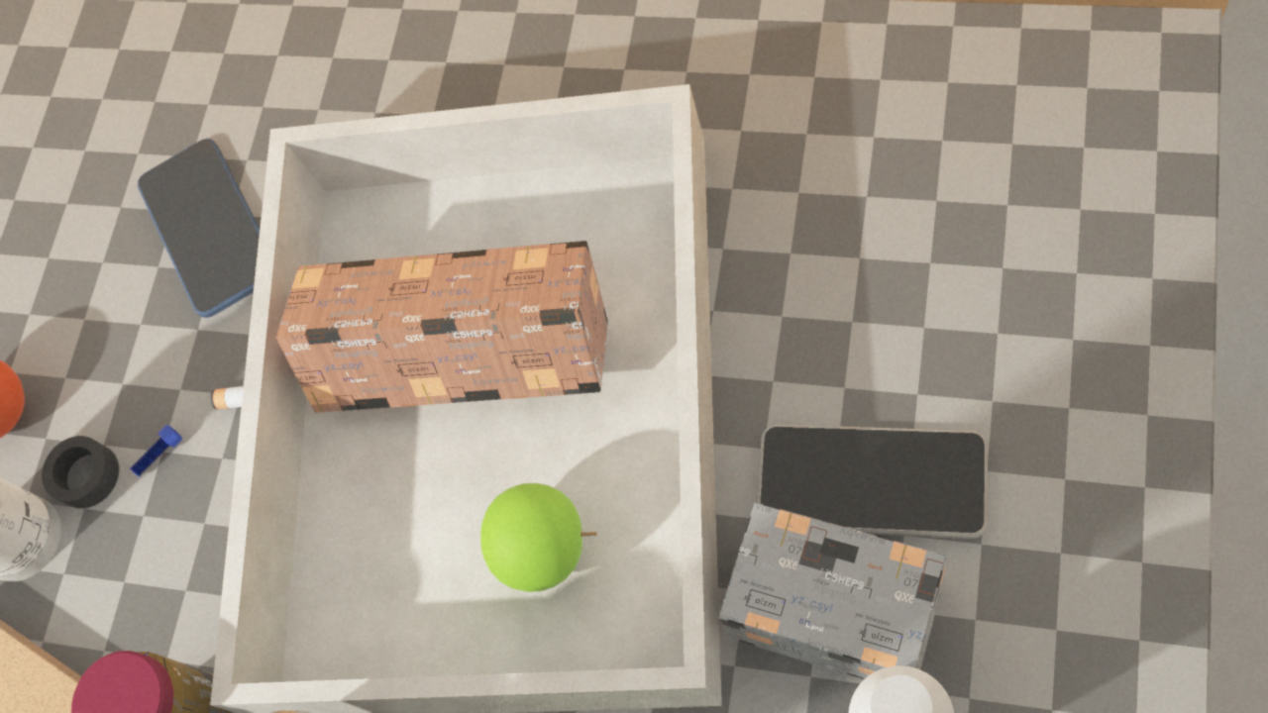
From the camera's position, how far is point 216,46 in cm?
111.6

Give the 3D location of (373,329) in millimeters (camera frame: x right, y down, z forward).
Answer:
(-166, -17, 882)

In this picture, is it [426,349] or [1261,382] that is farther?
[1261,382]

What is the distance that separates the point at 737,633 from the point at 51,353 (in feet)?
1.848

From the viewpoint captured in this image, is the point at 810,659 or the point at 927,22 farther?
the point at 927,22

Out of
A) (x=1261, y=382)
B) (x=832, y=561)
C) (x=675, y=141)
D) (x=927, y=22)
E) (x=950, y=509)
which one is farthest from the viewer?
(x=1261, y=382)

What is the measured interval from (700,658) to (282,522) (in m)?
0.310

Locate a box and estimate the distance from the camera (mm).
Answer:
[447,328], 878 mm

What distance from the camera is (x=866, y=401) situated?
907 mm

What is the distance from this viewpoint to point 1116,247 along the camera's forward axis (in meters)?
0.915

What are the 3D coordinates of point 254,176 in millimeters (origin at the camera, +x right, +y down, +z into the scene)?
(-291, -138, 1062)

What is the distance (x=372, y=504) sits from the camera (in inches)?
37.01

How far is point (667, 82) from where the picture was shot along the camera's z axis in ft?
3.366

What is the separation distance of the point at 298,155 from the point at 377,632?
34.4 centimetres

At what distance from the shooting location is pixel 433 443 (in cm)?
94.9

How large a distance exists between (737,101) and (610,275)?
16.3cm

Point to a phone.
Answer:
[879,478]

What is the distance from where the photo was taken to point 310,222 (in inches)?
39.78

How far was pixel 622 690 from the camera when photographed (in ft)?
2.597
